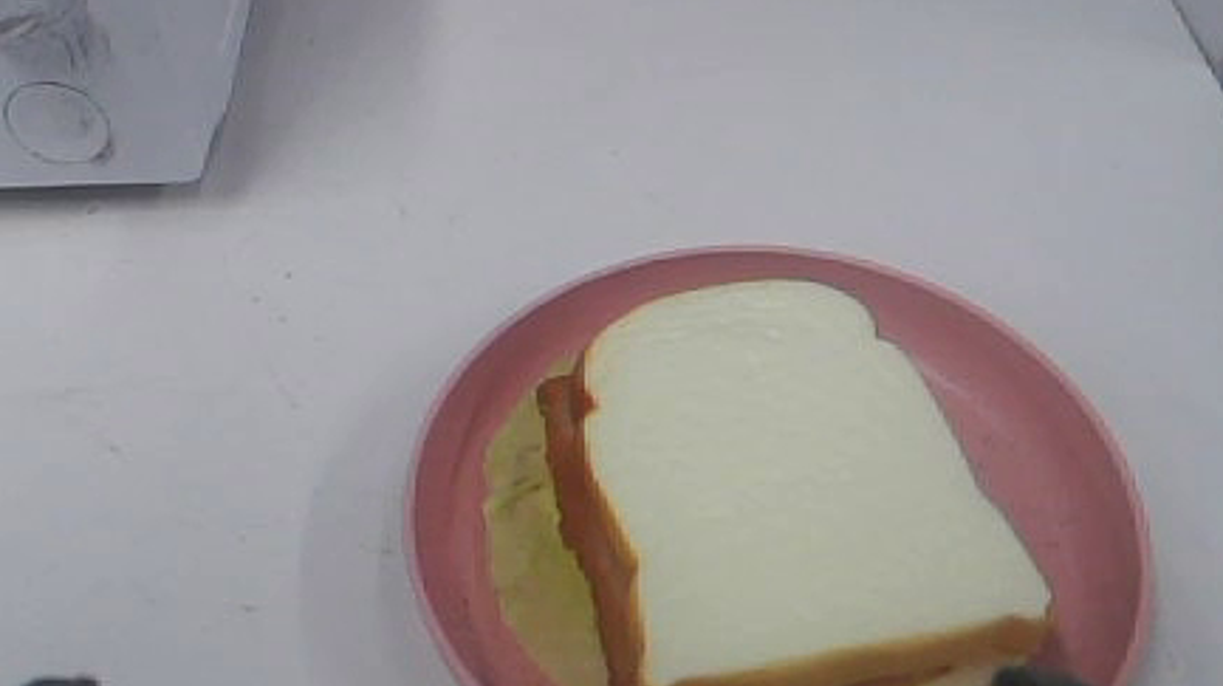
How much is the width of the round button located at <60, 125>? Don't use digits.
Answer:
Thirty-six millimetres
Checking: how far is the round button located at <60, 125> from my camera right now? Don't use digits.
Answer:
Five hundred four millimetres
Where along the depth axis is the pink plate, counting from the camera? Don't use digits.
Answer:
Four hundred thirty-two millimetres
